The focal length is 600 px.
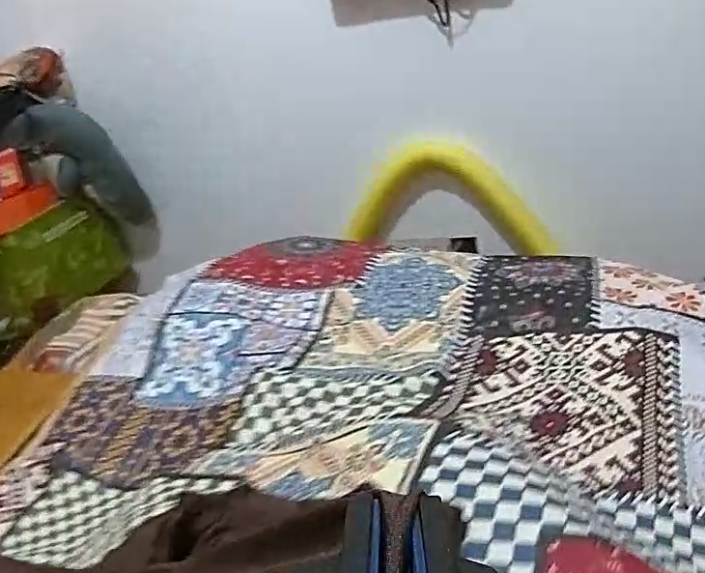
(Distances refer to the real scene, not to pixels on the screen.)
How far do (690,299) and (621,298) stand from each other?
8.4cm

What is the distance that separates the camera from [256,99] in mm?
1497

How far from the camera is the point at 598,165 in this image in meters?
1.299

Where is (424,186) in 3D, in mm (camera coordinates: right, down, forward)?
(175, -251, 1463)

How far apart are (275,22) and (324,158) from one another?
1.243ft

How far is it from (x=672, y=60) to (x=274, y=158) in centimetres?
101.7

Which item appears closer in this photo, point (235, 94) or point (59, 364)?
point (59, 364)

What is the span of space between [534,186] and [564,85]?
0.259 metres

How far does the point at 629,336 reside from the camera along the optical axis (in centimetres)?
55.1

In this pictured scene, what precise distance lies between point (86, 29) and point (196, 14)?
39.1 cm

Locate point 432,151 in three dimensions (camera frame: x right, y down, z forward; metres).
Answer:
(0.186, -0.326, 1.399)

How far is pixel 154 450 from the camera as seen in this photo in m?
0.612

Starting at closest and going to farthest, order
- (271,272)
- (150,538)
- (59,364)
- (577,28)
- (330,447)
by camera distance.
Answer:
1. (150,538)
2. (330,447)
3. (271,272)
4. (59,364)
5. (577,28)

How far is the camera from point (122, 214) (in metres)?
1.706

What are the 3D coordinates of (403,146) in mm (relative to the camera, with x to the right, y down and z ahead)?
(120, -345, 1435)

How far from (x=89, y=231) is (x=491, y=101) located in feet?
3.863

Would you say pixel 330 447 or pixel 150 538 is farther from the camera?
pixel 330 447

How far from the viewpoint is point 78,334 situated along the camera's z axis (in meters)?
1.041

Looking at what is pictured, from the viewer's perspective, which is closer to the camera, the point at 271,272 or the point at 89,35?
the point at 271,272

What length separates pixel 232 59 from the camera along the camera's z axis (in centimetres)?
146.3

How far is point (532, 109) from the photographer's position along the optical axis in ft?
4.240

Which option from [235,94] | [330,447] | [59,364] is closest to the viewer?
[330,447]

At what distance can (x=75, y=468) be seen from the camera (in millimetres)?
592
